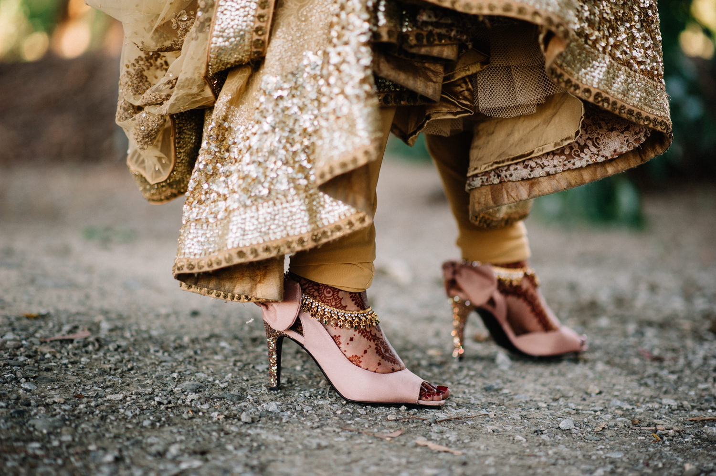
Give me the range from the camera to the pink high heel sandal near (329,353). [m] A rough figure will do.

0.77 meters

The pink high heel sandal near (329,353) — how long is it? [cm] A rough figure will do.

23 centimeters

